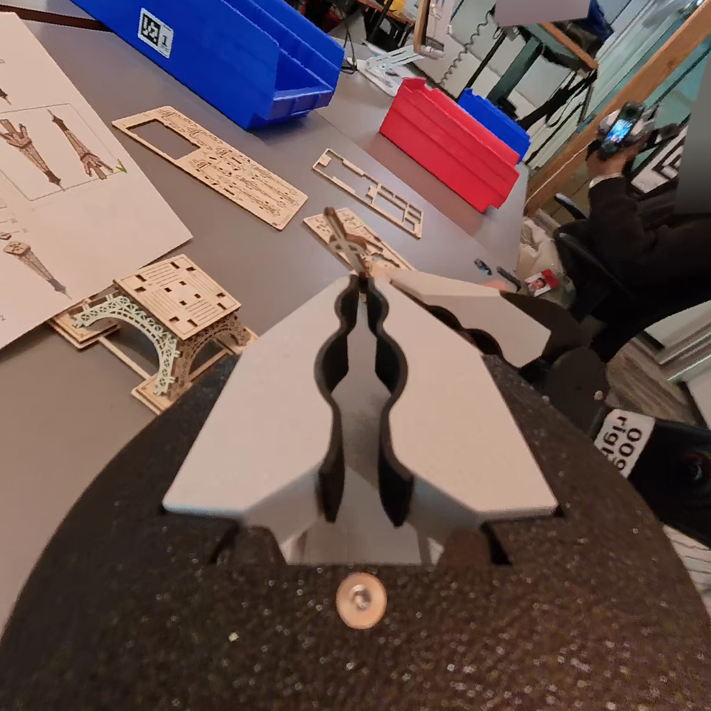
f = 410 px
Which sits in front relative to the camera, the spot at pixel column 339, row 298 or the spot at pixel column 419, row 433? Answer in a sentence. The spot at pixel column 419, row 433 sits closer.
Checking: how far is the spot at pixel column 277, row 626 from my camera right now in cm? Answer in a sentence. The camera is 5.1 cm from the spot at pixel column 277, row 626.
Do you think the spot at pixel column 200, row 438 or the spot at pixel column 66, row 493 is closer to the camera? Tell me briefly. The spot at pixel column 200, row 438.
